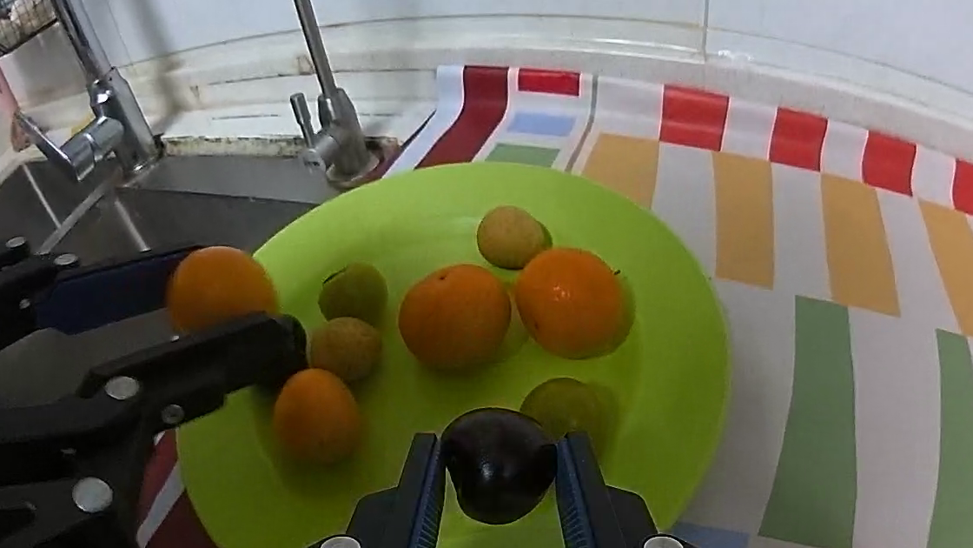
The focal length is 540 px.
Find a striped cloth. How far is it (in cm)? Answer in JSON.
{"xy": [884, 379], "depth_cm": 18.1}
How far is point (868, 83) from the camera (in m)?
0.260
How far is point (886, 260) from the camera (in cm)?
22.4
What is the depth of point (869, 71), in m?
0.255
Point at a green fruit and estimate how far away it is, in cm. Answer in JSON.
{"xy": [354, 292], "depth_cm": 21.2}
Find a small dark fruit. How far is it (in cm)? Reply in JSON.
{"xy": [499, 457], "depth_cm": 11.5}
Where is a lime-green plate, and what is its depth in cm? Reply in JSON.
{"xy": [262, 509], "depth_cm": 16.3}
